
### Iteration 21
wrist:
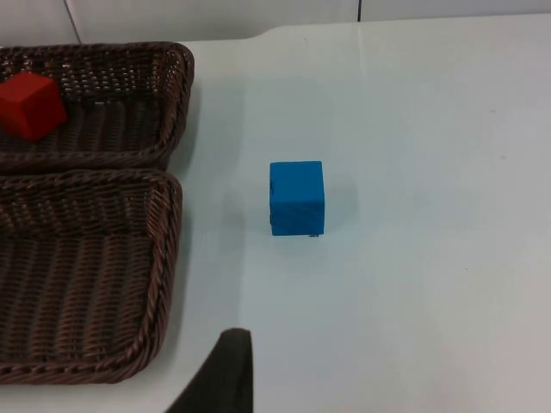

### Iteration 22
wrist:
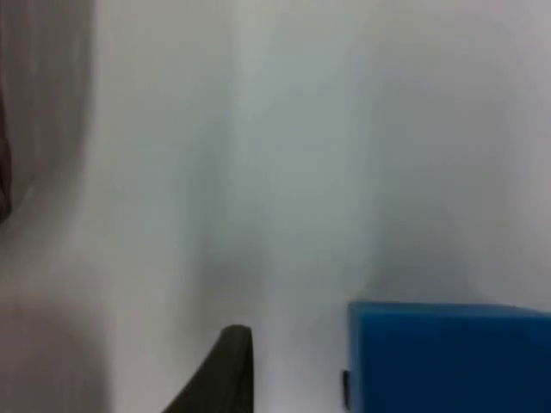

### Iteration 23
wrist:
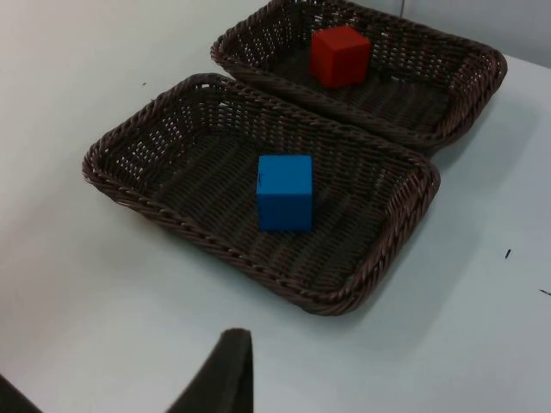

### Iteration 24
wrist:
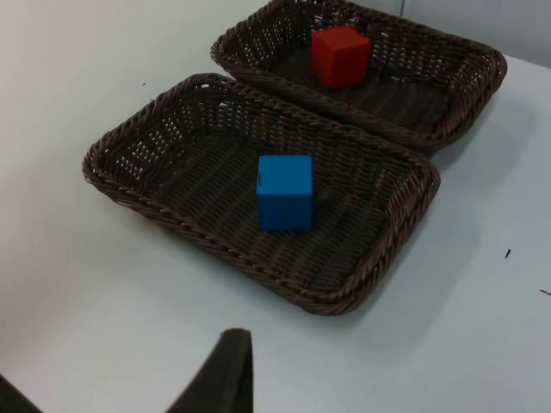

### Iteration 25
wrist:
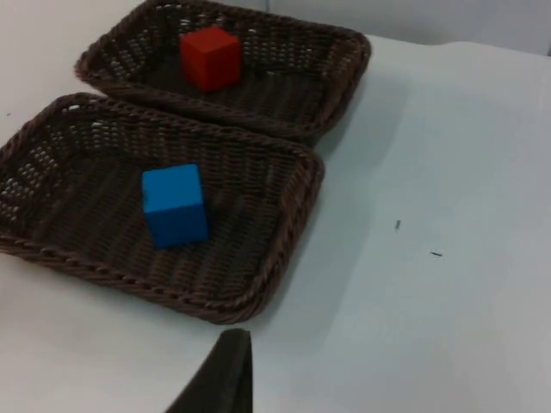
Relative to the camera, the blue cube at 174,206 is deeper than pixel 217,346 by 13.2 inches.
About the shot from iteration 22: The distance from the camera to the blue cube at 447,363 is 4.7 inches.
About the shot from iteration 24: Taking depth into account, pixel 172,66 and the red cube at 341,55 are 9.3 inches apart.
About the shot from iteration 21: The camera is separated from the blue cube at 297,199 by 17.8 inches.
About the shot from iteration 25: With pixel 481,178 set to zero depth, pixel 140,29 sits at 3.7 inches.
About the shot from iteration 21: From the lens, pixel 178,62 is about 22.5 inches away.
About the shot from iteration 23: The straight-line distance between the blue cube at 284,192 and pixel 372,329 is 5.4 inches.
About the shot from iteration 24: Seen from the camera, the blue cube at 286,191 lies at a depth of 17.9 inches.
